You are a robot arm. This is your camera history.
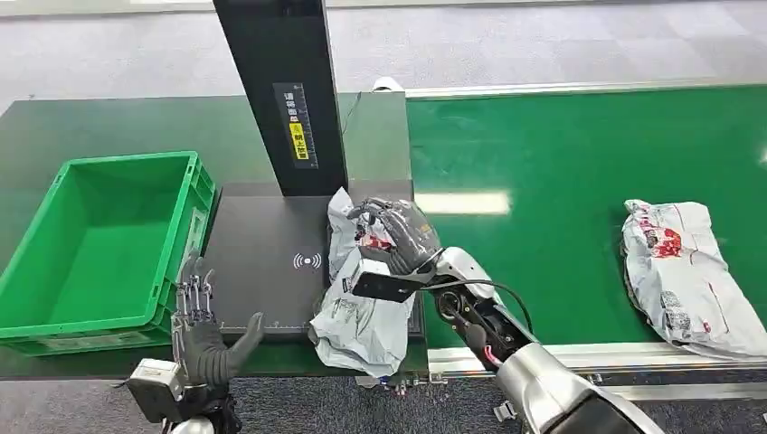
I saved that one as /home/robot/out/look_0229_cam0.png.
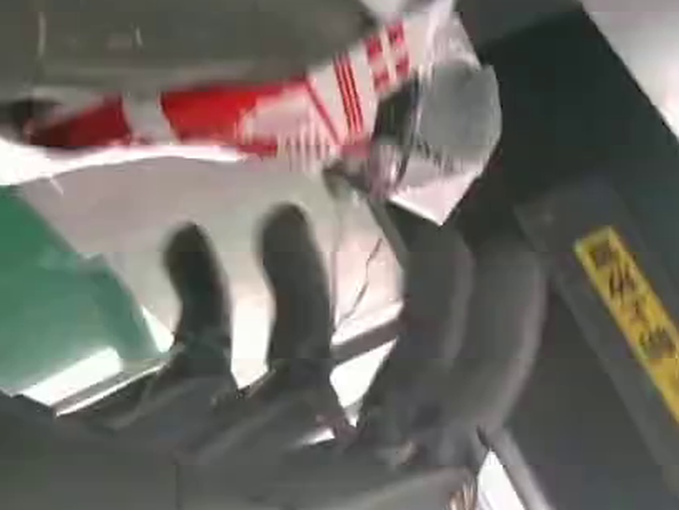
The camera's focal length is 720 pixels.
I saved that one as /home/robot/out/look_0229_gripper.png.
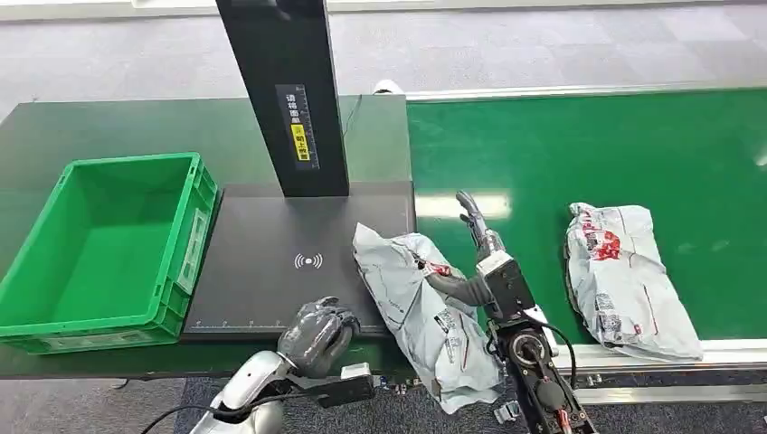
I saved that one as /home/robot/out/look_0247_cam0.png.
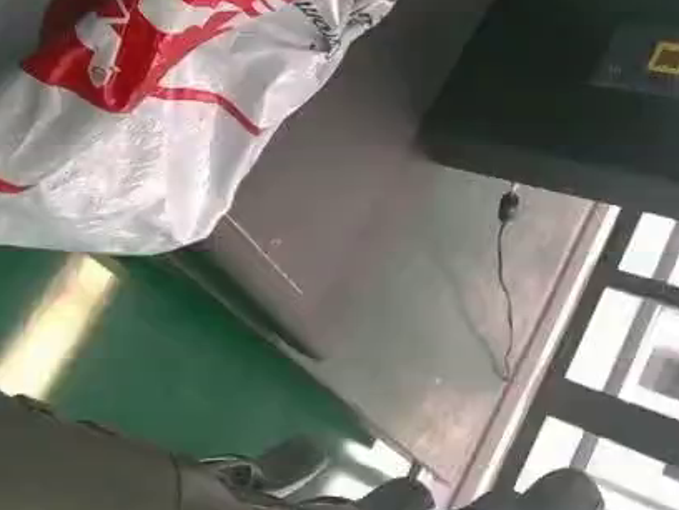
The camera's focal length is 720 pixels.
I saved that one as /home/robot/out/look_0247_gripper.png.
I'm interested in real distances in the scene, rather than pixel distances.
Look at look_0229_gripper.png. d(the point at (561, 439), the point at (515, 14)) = 0.211 m
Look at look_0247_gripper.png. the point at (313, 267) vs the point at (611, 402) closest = the point at (313, 267)
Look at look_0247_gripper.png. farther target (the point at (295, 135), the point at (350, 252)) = the point at (350, 252)
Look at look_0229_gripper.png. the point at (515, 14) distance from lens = 0.364 m
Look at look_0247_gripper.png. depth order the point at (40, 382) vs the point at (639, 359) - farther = the point at (639, 359)
